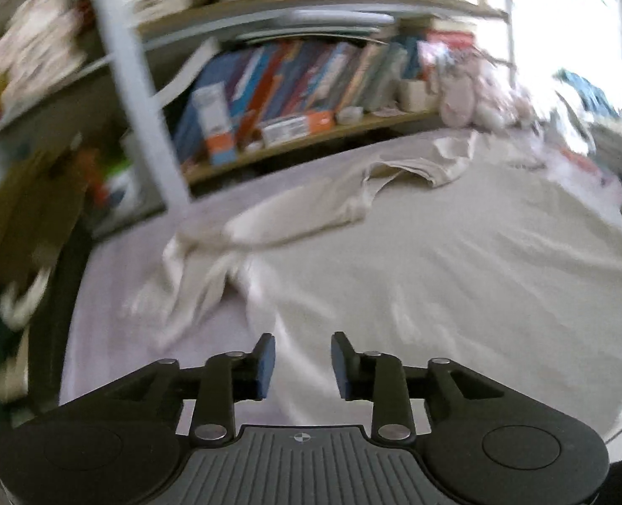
[INFO] depth at the table at column 106, row 294: 36.0 centimeters
[INFO] depth of the point at column 110, row 138: 58.4 centimeters
[INFO] the point at column 76, row 273 z-depth: 39.4 centimeters
